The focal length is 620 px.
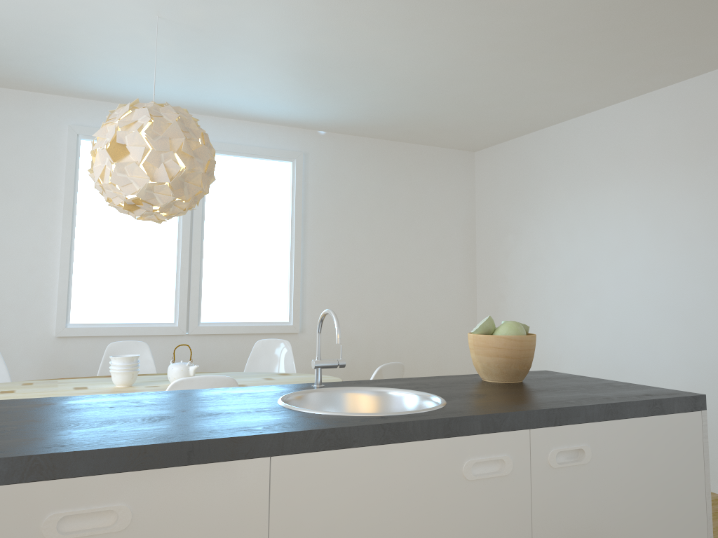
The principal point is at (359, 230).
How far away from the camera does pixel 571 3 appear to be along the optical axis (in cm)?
316

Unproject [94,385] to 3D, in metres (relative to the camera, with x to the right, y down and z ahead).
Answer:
(-1.39, 0.82, 3.26)

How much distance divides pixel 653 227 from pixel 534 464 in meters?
3.52

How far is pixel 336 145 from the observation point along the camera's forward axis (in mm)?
5682

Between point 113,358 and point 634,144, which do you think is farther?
point 634,144

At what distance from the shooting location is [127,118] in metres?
3.07

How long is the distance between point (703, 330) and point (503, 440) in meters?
3.31

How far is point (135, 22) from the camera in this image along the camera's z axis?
3.43 m

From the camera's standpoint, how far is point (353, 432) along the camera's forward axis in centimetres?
119

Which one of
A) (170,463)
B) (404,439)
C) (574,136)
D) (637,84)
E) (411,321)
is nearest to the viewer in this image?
(170,463)

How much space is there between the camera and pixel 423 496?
125 cm

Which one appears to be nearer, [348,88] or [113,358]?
[113,358]

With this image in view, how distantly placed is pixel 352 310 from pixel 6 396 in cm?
314

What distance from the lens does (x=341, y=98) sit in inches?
185

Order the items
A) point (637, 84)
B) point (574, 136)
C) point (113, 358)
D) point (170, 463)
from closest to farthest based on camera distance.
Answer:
point (170, 463) → point (113, 358) → point (637, 84) → point (574, 136)

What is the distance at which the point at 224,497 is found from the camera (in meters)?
1.08

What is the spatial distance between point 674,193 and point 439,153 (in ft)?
7.86

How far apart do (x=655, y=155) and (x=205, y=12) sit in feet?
10.5

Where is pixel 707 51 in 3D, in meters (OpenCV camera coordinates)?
(2.11, -1.08, 3.76)

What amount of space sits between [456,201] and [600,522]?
489 cm

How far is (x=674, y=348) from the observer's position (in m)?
4.21

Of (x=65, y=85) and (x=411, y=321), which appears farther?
(x=411, y=321)

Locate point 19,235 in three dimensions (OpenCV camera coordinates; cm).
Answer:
(-246, 4, 449)
